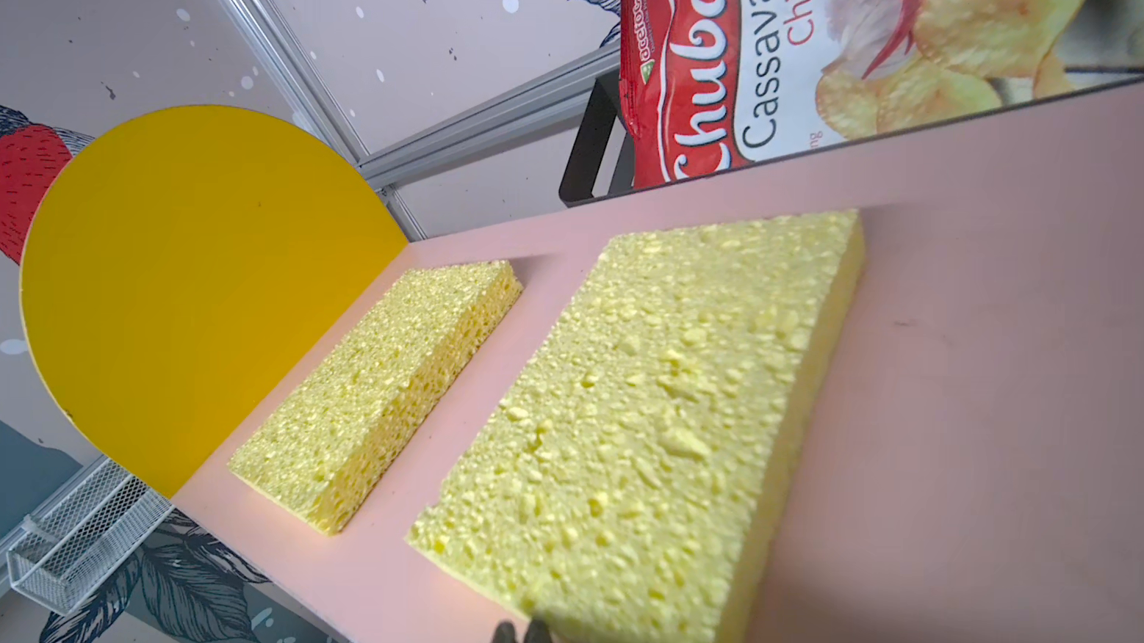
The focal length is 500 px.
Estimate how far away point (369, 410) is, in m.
0.178
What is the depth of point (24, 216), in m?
0.478
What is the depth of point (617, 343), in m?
0.134
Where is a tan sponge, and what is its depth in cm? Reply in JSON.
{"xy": [614, 492], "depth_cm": 10.3}
